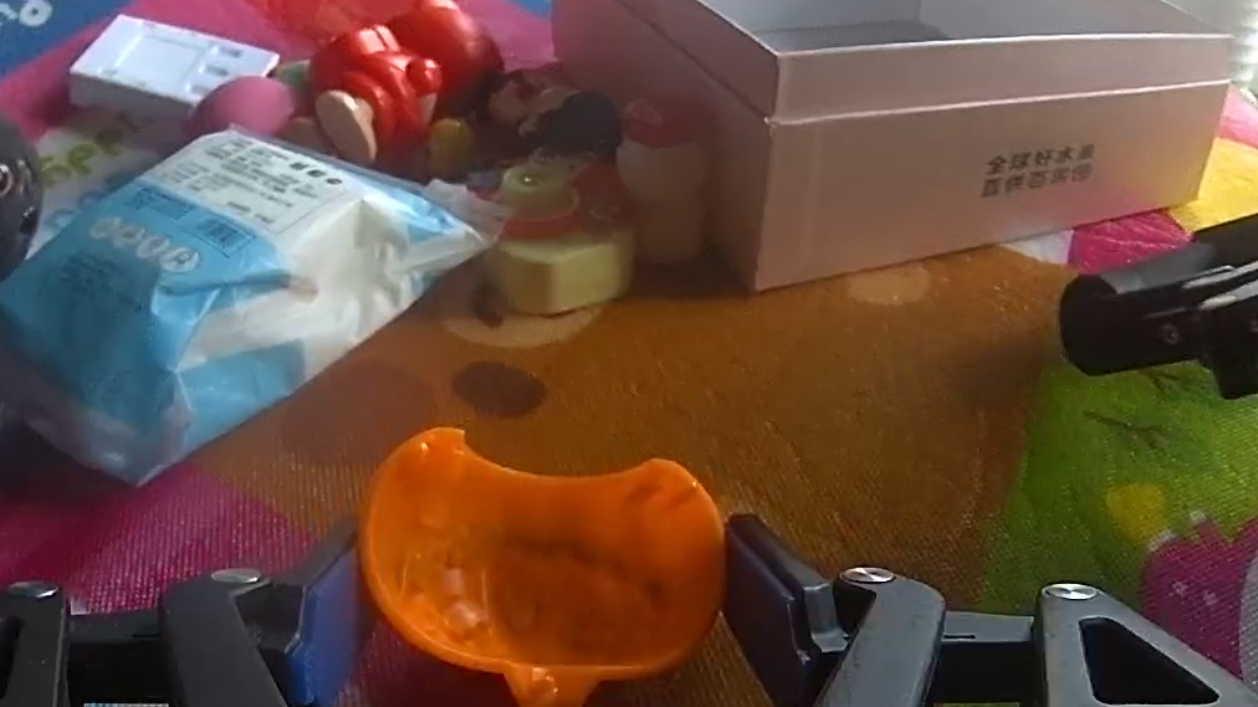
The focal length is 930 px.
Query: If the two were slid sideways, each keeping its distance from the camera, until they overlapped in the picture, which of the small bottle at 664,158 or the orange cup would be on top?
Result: the orange cup
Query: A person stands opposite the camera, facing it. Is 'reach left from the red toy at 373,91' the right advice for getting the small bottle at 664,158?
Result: yes
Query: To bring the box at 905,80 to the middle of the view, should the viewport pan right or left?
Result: right
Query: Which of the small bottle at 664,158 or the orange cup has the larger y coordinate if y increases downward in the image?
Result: the orange cup
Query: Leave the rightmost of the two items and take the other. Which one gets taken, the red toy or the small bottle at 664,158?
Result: the red toy
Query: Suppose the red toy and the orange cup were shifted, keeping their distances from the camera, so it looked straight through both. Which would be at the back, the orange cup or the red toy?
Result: the red toy
